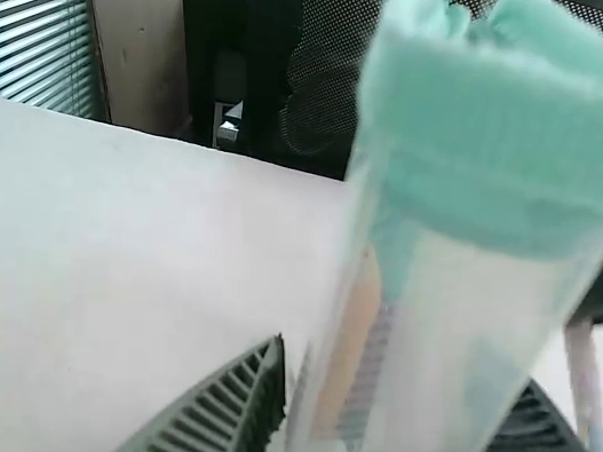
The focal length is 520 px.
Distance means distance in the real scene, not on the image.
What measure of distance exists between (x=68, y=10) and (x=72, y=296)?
2.502ft

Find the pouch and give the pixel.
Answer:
(498, 196)

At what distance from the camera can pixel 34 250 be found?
0.33 metres

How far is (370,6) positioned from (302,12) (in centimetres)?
7.3

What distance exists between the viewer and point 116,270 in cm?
32.5

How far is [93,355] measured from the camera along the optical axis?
0.27m

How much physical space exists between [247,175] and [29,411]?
10.14 inches

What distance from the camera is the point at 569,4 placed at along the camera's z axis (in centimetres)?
47.6

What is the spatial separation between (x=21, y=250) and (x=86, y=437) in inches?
5.62

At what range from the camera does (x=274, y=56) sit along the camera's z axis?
614 mm

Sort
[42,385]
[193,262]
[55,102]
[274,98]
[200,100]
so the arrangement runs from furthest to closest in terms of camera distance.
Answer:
[200,100], [55,102], [274,98], [193,262], [42,385]

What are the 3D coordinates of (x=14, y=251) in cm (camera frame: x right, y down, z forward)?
(-17.5, 1.6, 32.2)

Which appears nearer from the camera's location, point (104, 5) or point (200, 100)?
point (104, 5)

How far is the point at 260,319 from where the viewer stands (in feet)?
1.03

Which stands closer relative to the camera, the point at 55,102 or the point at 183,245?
the point at 183,245

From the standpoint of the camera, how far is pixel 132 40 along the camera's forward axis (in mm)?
1058

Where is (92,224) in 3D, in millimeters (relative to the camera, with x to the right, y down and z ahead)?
(-142, -1, 356)

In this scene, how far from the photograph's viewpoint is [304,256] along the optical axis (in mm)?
372
